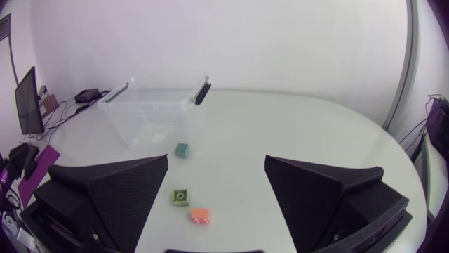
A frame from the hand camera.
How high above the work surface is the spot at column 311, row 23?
32.0 centimeters.
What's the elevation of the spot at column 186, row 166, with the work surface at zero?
0.0 centimeters.
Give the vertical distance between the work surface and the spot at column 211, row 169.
0.0 centimeters.
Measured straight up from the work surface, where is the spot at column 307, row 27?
30.3 centimeters.
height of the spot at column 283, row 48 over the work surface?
20.2 centimeters.
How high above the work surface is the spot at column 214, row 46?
20.4 centimeters.
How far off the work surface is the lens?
31.4 centimeters.
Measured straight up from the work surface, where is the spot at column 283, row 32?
26.8 centimeters.
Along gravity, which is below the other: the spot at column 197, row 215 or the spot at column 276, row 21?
The spot at column 197, row 215.
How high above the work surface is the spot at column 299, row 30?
28.3 centimeters.
